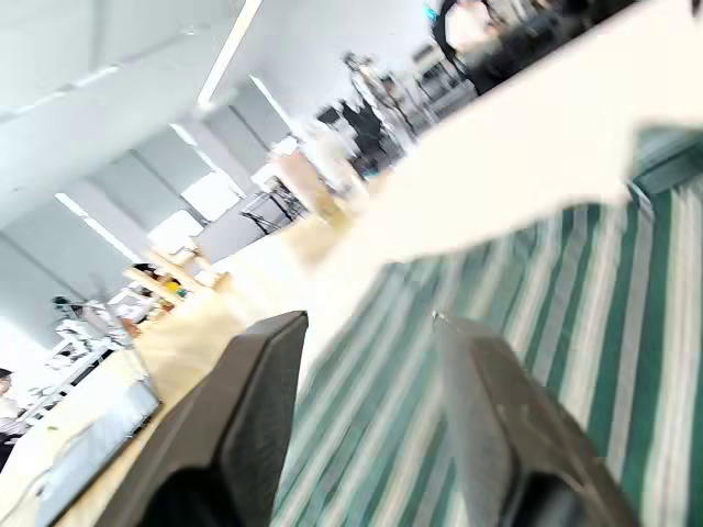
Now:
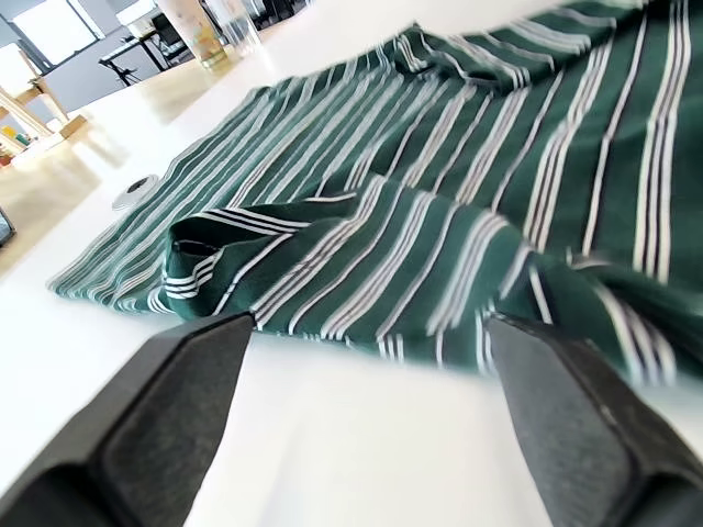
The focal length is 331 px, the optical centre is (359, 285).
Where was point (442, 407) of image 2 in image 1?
out of view
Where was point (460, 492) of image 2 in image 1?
out of view
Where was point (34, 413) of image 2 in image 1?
out of view
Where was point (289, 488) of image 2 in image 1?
out of view
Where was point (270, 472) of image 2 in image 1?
out of view
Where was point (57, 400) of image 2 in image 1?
out of view
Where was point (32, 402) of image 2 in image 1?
out of view
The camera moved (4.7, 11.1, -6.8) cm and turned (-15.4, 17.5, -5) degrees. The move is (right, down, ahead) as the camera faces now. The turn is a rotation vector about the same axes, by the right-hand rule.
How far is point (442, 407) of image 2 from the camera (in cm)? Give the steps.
In image 1: out of view, so can't triangulate
Estimated depth ~ 11.7 cm
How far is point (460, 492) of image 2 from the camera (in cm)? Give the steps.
In image 1: out of view, so can't triangulate
Estimated depth ~ 10.1 cm
